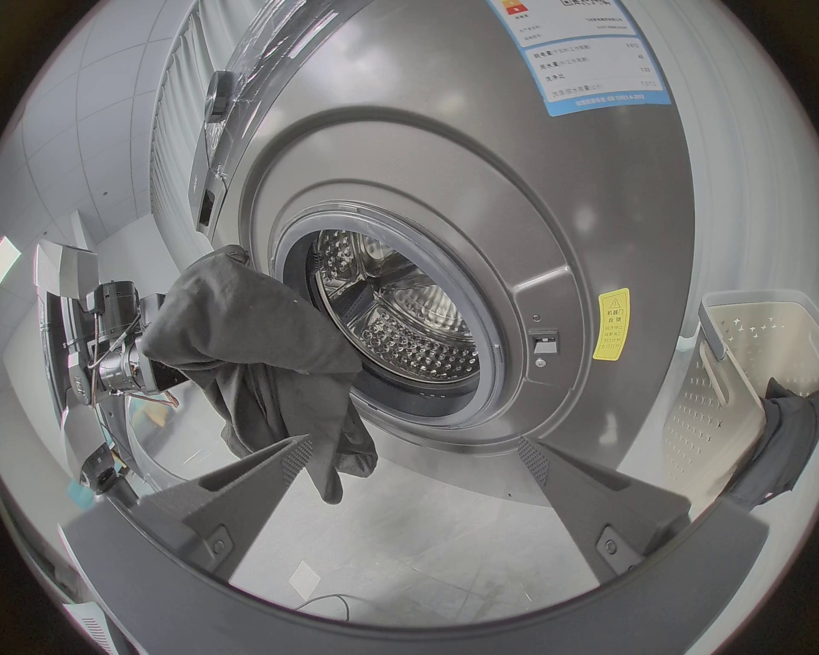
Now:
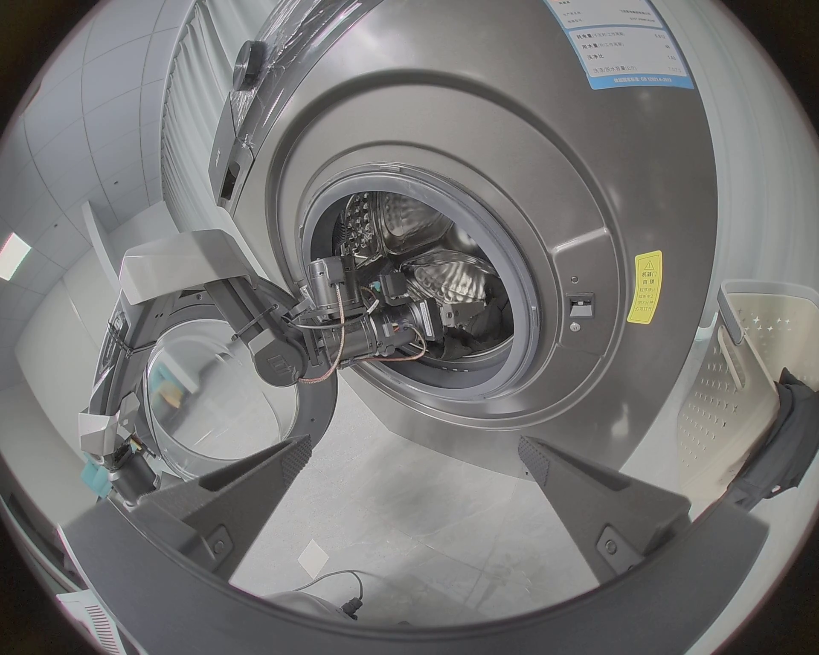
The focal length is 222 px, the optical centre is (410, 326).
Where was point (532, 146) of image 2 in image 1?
[487, 184]
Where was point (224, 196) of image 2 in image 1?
[202, 222]
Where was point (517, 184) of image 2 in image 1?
[474, 224]
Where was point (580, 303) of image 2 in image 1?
[544, 340]
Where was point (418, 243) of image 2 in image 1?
[399, 266]
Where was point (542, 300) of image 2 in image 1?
[505, 338]
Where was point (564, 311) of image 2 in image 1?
[529, 348]
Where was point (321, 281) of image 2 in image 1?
moved
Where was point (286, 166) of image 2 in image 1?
[256, 198]
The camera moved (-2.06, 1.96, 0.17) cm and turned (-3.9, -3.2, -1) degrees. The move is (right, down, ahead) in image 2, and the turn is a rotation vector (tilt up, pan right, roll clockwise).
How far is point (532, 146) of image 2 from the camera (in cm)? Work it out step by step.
In image 1: (487, 184)
Lens distortion: too large to triangulate
Depth by eye ≈ 9.5 cm
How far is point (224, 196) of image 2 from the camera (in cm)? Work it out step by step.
In image 1: (202, 222)
Lens distortion: too large to triangulate
Depth by eye ≈ 28.7 cm
